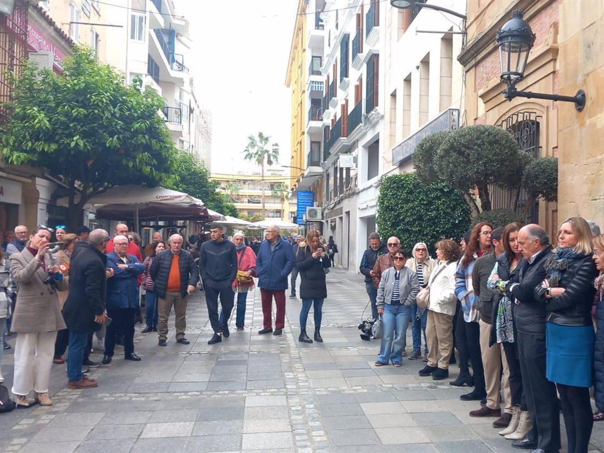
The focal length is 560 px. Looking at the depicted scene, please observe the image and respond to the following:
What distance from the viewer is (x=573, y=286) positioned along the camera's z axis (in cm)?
392

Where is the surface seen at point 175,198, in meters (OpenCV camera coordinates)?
(-3.08, -0.67, 13.59)

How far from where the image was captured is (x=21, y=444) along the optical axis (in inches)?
188

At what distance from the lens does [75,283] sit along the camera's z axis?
253 inches

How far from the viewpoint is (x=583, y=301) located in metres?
3.96

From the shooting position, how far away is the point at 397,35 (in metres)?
19.8

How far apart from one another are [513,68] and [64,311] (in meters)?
6.30

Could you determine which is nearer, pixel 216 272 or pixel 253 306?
pixel 216 272

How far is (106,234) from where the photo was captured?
6.87 metres

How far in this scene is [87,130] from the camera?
40.2ft

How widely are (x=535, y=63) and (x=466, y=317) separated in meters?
5.42

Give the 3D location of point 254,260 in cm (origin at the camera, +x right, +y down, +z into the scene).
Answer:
(-90, 64, 1056)

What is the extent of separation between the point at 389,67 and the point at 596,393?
1836 centimetres

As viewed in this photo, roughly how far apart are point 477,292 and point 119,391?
4098 millimetres

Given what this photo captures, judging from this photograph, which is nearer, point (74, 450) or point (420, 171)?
point (74, 450)

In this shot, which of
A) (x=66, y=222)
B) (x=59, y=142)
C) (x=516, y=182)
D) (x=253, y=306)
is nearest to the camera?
(x=516, y=182)

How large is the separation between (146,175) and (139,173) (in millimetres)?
188

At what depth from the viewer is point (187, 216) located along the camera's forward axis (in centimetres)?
1646

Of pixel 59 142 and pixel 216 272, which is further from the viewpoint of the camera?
pixel 59 142

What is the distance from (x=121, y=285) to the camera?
779 centimetres

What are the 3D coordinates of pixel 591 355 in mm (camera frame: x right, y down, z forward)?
(2029, 902, 3961)

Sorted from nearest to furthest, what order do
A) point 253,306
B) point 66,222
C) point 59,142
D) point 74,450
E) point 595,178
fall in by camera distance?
point 74,450 → point 595,178 → point 59,142 → point 253,306 → point 66,222

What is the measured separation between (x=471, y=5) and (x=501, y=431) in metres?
10.3
